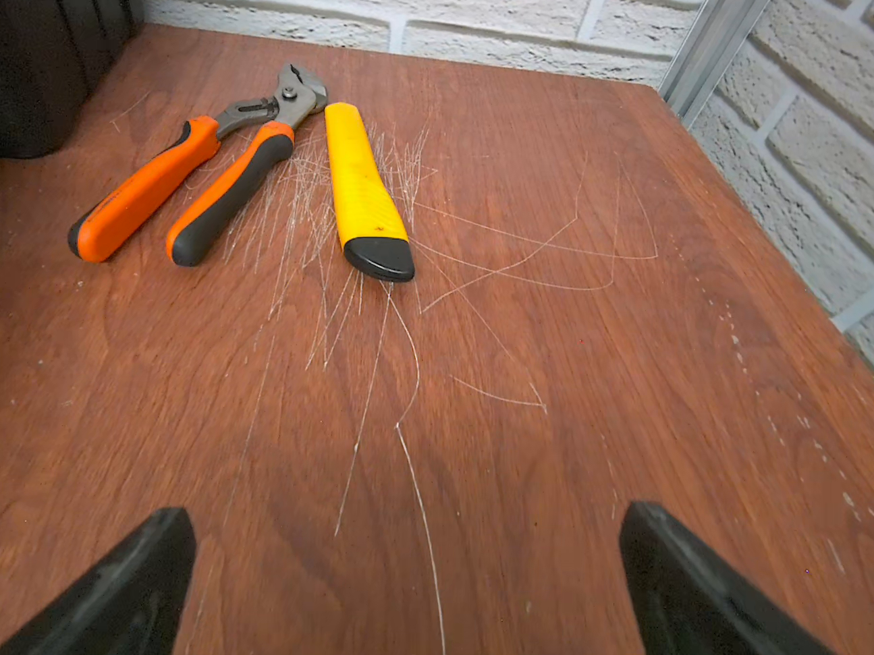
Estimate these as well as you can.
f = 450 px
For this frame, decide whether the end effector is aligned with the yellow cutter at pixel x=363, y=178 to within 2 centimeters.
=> no
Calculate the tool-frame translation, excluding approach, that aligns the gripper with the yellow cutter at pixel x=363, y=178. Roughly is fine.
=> 3 centimeters left; 2 centimeters up
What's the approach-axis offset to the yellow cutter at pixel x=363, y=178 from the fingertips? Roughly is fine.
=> 19 centimeters
